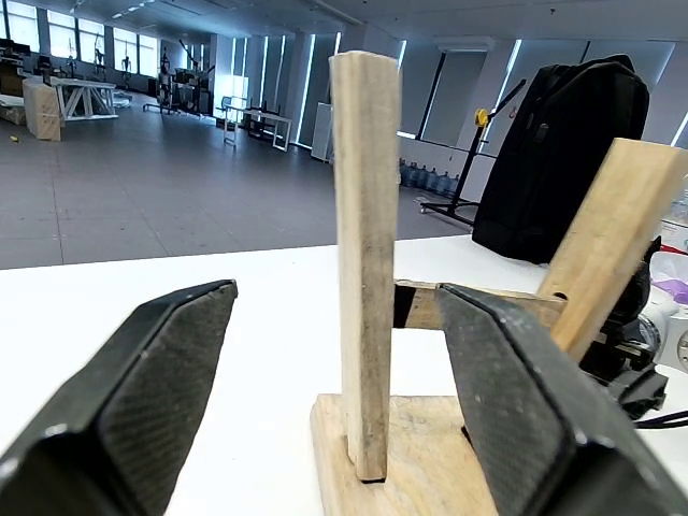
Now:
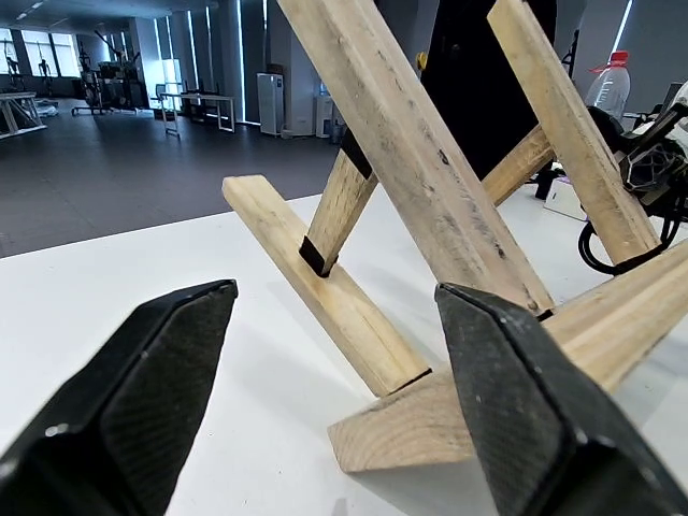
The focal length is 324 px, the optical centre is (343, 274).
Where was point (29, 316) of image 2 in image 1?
hidden
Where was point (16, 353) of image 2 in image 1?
hidden
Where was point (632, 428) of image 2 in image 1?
on the gripper
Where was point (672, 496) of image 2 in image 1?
on the gripper
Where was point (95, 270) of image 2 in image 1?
hidden
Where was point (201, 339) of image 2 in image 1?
on the gripper
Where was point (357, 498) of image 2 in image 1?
out of view
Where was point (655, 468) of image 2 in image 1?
on the gripper
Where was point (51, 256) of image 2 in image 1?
[149, 272]
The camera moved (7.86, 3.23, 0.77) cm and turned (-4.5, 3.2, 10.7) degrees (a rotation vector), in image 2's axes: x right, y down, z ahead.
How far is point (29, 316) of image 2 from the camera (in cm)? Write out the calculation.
Same point in image 1: hidden, so can't triangulate
Depth by eye ≈ 27.3 cm
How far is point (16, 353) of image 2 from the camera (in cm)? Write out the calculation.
Same point in image 1: hidden, so can't triangulate
Depth by eye ≈ 23.8 cm
